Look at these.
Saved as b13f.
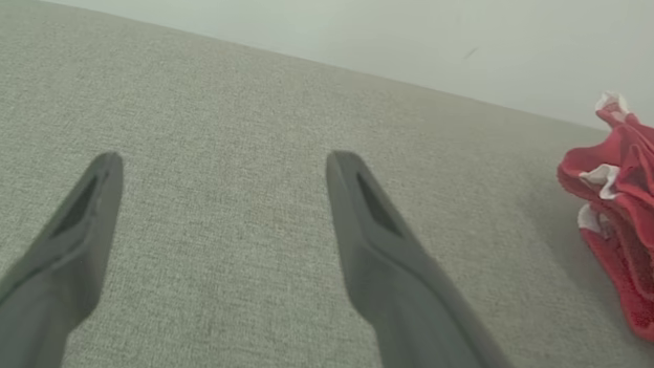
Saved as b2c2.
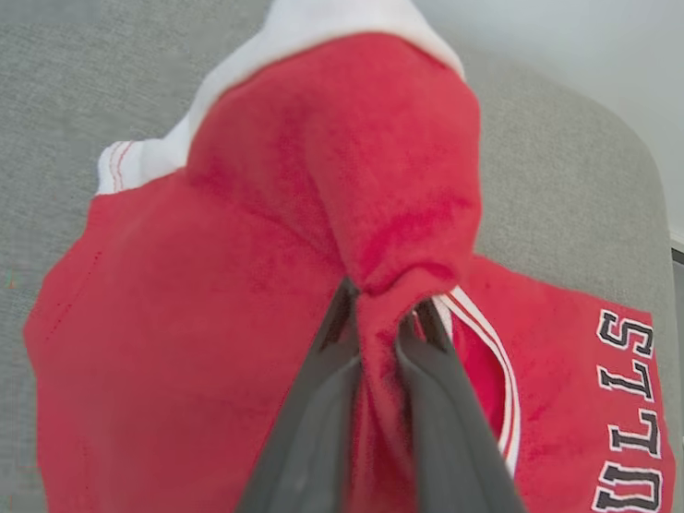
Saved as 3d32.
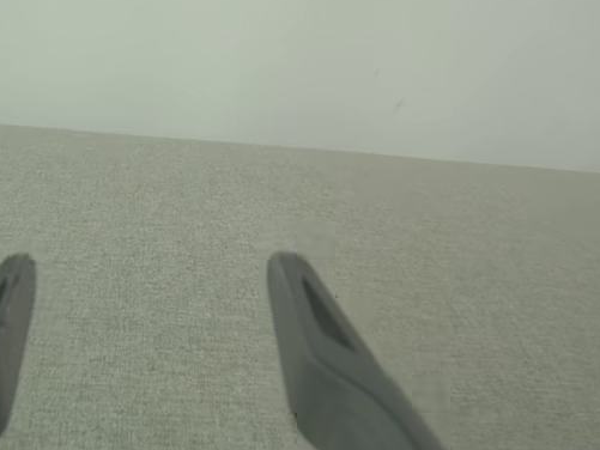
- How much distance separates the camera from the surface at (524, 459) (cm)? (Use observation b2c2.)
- 21.5 cm.
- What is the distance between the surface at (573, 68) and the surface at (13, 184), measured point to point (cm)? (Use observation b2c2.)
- 53.3 cm.
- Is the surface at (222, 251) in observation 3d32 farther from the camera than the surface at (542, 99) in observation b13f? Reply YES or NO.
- NO.
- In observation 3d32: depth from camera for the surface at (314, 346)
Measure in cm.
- 8.7 cm.
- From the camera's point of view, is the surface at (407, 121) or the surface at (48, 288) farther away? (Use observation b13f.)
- The surface at (407, 121).
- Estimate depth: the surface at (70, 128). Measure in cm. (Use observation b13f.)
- 28.3 cm.
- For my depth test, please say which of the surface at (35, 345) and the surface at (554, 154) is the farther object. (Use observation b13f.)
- The surface at (554, 154).
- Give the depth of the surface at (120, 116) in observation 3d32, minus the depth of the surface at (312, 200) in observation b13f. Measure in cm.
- 34.4 cm.
